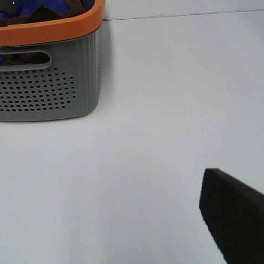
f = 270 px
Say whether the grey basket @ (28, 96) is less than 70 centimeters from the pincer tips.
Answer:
Yes.
